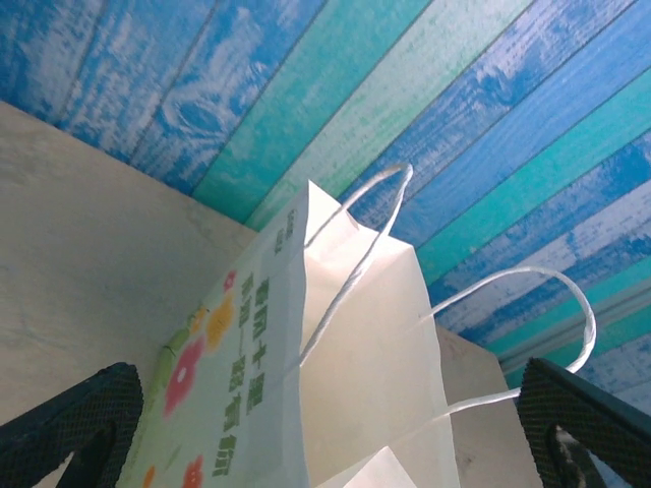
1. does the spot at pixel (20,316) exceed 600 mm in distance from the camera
No.
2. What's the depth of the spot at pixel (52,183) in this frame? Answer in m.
Approximately 0.454 m.
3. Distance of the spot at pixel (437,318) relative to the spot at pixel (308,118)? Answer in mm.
Best guess: 540 mm.
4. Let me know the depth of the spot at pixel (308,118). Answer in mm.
Depth: 544 mm.
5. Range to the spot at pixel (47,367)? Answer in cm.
The depth is 34.4 cm.
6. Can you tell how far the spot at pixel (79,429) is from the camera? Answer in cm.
Around 7.4 cm.
